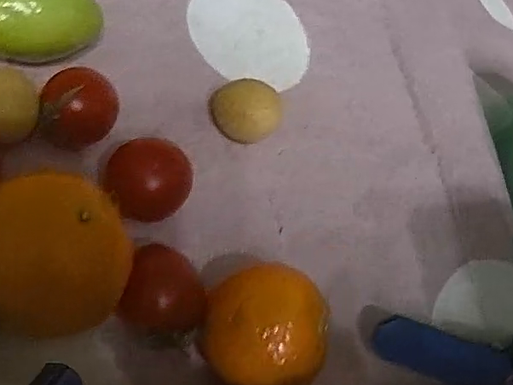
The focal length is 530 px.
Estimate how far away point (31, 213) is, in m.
0.115
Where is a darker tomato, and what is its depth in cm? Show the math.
Location: (146, 176)
Edges: (125, 143), (173, 212)
Span in the image = sqrt((173 - 125)^2 + (212 - 143)^2) = 84 px
True span: about 2.8 cm
Depth = focal length * true span / span in the image = 530 * 2.8 / 84 = 17.7 cm
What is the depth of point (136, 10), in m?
0.210
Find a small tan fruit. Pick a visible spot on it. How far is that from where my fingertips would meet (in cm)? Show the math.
Where the fingertips would meet: pixel (295, 354), depth: about 13.1 cm
Small tan fruit: pixel (246, 110), depth: about 20.1 cm
Ahead = object depth - fingertip depth = 20.1 - 13.1 = 7.0 cm
Right of the fingertips: about -1.9 cm
Down from the fingertips: about -7.6 cm
Distance = sqrt(ahead^2 + right^2 + down^2) = sqrt(7.0^2 + (-1.9)^2 + (-7.6)^2) = 10.5 cm
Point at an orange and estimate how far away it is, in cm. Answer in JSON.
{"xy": [47, 245], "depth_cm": 11.5}
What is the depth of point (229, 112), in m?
0.202
